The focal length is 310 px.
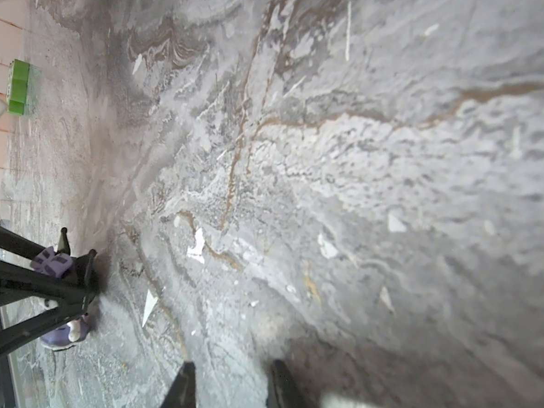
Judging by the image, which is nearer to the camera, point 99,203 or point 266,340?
point 266,340

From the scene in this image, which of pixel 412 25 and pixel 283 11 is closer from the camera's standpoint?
pixel 412 25

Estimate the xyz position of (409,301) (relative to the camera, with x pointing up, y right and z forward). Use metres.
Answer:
(-0.021, 0.032, 0.078)

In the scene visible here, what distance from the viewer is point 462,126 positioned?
74 millimetres

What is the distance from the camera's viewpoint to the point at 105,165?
20.0cm

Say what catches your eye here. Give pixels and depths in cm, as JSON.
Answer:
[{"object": "figurine", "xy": [53, 262], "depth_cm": 16.2}]

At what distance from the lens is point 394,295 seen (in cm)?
8.0

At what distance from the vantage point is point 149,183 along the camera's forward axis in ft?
0.53

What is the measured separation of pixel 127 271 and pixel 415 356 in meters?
0.15

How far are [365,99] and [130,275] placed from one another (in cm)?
14.6

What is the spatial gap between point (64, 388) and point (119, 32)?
9.88 inches

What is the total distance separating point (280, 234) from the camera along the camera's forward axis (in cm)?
10.3

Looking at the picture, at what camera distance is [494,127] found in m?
0.07

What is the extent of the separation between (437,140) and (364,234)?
0.088 feet

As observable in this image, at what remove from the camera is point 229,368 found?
11.3 centimetres

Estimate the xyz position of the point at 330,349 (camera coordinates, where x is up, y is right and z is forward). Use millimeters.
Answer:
(-38, 16, 89)

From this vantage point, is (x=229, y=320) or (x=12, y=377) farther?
(x=12, y=377)

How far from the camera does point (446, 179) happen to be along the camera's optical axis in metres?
0.07
